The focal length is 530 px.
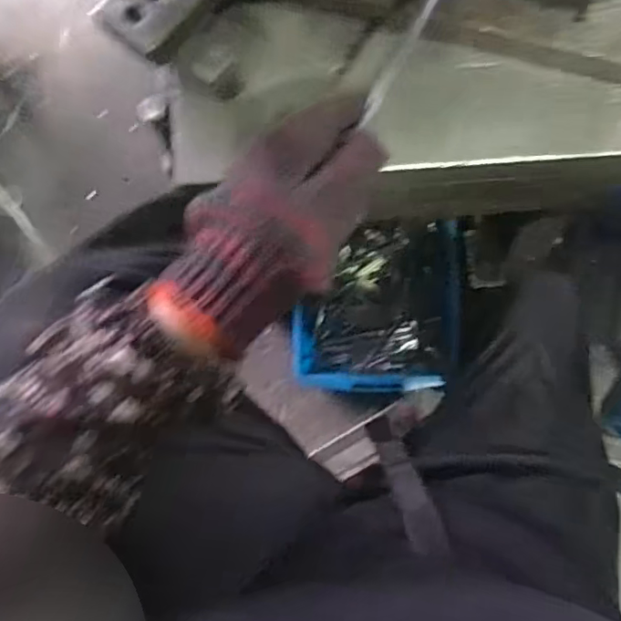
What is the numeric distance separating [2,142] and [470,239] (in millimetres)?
1076

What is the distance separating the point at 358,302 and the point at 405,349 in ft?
0.451

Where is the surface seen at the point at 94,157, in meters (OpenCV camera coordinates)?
(-0.564, -0.410, 1.429)

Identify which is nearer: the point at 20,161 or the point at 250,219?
the point at 250,219

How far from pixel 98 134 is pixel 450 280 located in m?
1.010

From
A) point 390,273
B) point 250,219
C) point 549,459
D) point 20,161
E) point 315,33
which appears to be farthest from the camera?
point 20,161

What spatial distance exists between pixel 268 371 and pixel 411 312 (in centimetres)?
34.3

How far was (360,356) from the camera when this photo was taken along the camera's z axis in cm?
108.1

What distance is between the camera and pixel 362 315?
1.097 m

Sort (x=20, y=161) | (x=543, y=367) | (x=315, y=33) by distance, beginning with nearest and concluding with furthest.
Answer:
(x=315, y=33) < (x=543, y=367) < (x=20, y=161)

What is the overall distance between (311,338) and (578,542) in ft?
2.387

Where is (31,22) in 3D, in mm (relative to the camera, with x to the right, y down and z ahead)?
(-680, -713, 1318)

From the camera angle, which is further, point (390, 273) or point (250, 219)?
point (390, 273)

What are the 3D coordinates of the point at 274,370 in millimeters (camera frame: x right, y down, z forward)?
(-73, 130, 1200)

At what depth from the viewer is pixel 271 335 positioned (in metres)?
1.185

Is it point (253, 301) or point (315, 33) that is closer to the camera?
point (253, 301)

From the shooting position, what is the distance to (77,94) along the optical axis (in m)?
1.339

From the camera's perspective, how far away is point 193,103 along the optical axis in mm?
395

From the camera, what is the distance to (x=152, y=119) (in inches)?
17.78

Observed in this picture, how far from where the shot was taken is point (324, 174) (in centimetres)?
26.4

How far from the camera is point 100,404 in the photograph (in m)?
0.247

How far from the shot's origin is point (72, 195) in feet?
4.634

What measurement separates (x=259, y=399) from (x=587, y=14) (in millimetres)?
968
